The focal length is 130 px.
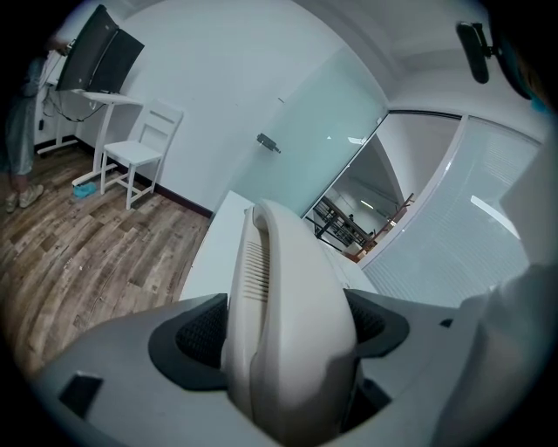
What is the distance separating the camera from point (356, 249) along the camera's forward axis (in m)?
1.936

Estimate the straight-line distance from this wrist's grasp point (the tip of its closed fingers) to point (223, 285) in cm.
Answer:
10.5

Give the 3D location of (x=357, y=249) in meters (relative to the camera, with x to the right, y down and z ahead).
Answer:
(1.239, 0.389, 1.909)

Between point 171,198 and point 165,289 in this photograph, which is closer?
point 165,289

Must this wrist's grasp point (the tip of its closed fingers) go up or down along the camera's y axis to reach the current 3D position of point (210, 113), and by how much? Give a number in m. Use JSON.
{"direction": "up", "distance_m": 0.985}

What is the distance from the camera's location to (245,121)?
0.922m

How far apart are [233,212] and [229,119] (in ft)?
3.503

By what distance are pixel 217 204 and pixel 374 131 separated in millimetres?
1908

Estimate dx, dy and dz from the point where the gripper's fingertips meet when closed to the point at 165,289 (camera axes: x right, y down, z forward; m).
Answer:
(-0.703, 0.336, 0.485)

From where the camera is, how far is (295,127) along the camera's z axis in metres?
1.009

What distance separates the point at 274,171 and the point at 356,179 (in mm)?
3225

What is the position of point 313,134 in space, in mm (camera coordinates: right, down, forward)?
(307, -837, 1064)

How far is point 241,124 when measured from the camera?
0.926m

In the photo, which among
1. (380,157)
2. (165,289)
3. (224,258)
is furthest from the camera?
(380,157)

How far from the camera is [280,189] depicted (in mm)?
1302

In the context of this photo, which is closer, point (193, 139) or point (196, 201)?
point (193, 139)

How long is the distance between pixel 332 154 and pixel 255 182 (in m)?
0.833

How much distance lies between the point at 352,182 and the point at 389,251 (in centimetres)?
339.4

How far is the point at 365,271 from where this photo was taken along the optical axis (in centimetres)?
72.8

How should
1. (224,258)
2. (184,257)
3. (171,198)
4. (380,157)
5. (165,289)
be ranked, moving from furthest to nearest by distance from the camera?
(380,157) → (171,198) → (184,257) → (165,289) → (224,258)

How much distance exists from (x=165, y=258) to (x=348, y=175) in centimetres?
415.6

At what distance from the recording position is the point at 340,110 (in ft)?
3.141

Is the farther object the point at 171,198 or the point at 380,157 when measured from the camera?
the point at 380,157

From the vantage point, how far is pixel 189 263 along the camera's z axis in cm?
84.7

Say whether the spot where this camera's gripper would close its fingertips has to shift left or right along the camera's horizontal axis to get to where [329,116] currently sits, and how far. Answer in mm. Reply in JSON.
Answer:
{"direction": "right", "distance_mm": 448}

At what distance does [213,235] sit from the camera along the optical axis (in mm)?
218

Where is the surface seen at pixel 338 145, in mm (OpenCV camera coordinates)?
(591, -807, 1150)
